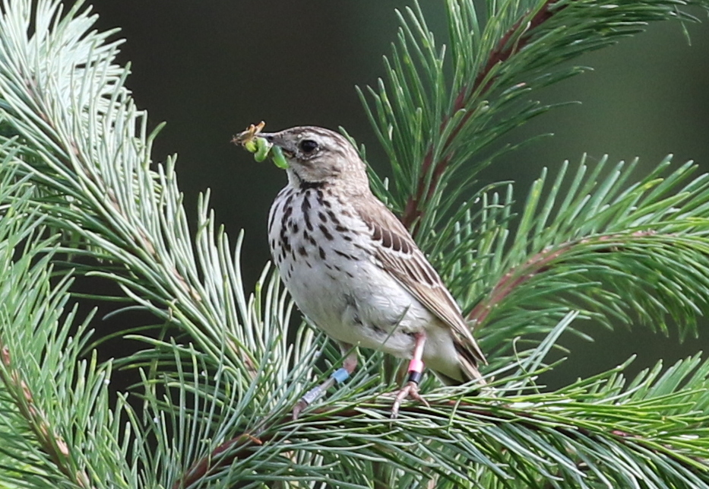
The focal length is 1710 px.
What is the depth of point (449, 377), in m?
0.697
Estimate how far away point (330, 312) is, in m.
0.649
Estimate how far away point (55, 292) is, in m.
0.521
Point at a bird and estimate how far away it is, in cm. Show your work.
Location: (361, 269)
Endpoints: (274, 132), (445, 383)
Apparent size = √((445 − 274)² + (383 − 132)²) = 304 px
Actual size ≈ 12.0 cm
Depth = focal length × actual size / apparent size = 1710 × 12.0 / 304 = 67.5 cm
